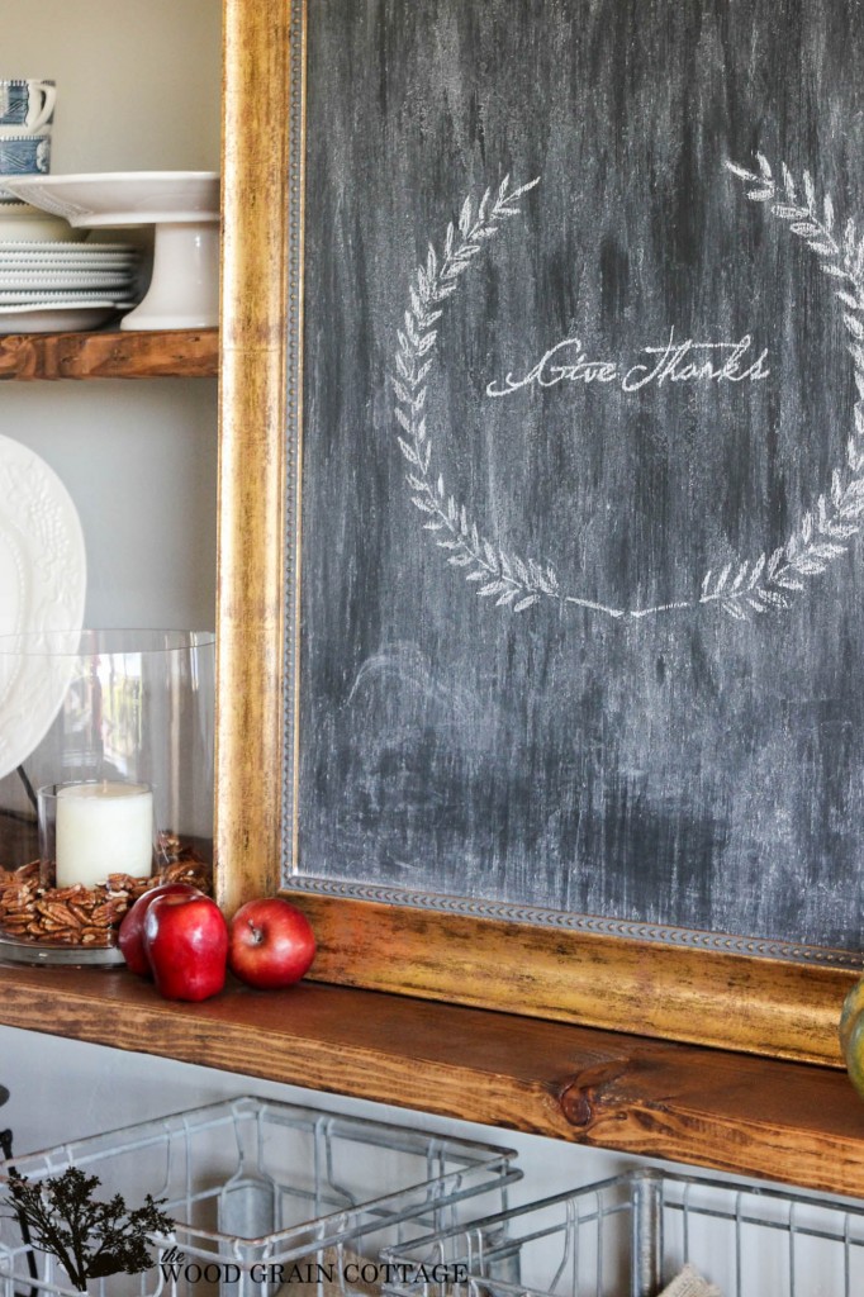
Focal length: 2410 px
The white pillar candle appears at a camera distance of one hundred eighty-six centimetres.
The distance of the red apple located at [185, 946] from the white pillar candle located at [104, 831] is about fourteen centimetres.
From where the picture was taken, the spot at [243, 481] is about one hundred eighty-five centimetres away.
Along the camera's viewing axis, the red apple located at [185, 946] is one hundred seventy-seven centimetres out.
